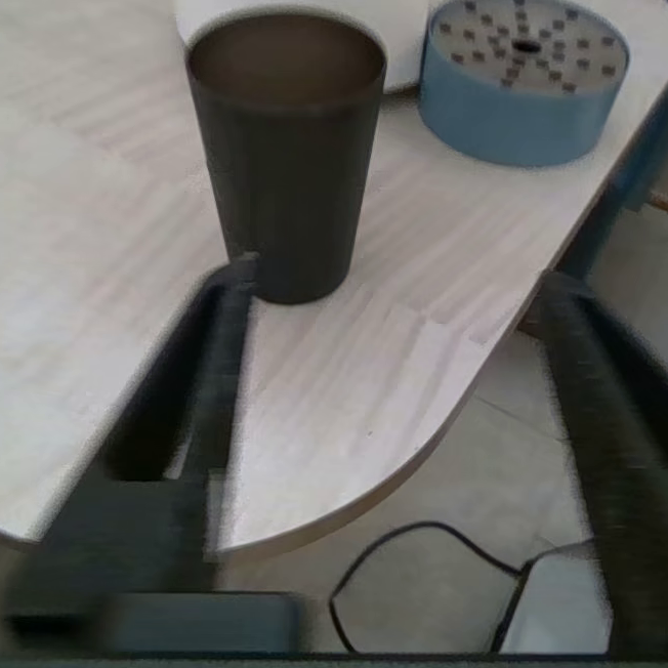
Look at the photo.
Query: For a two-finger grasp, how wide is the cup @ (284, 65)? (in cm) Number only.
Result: 7.5
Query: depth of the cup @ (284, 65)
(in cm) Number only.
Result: 31.1
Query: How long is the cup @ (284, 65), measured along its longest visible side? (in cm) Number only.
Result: 13.9
